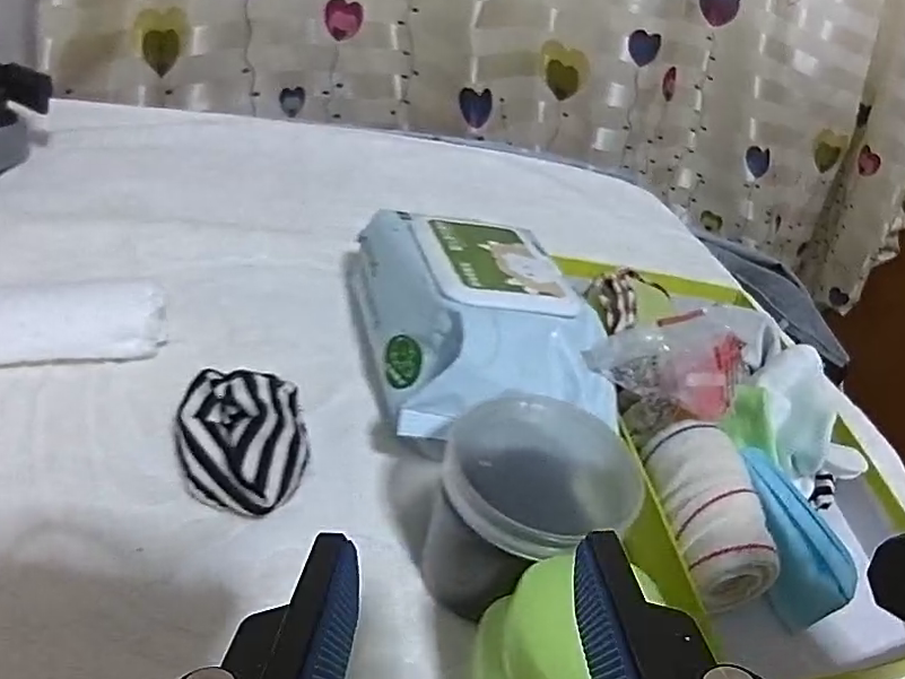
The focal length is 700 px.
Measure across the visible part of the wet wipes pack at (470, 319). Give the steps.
Physical size: about 10.9 cm
Edge pixels: (361, 327), (593, 312)
Apparent size = sqrt((593 - 361)^2 + (327 - 312)^2) = 232 px
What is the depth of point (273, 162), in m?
0.495
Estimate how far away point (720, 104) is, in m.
0.894
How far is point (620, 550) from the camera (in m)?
0.111
